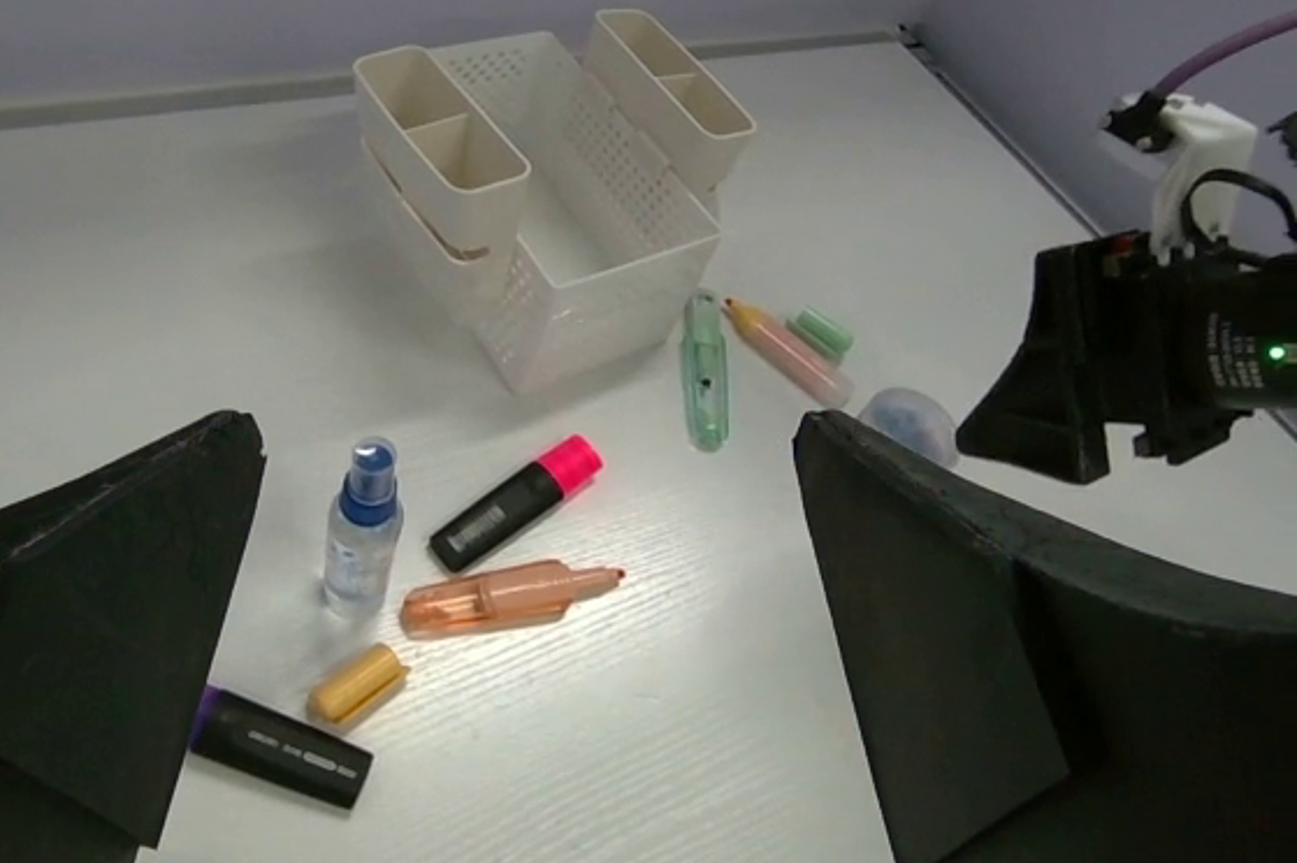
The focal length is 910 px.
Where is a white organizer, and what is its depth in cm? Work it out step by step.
Position in the image: (578, 305)
Edges: (393, 233), (726, 174)
Size in pixels = √((726 − 393)² + (233 − 174)²) = 338 px
Physical size ≈ 19.7 cm
Distance = focal length × physical size / size in pixels = 910 × 19.7 / 338 = 53.0 cm
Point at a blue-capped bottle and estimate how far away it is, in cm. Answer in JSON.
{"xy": [363, 520], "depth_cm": 36.7}
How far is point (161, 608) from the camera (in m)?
0.115
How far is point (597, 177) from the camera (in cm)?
59.4
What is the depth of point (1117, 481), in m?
0.608
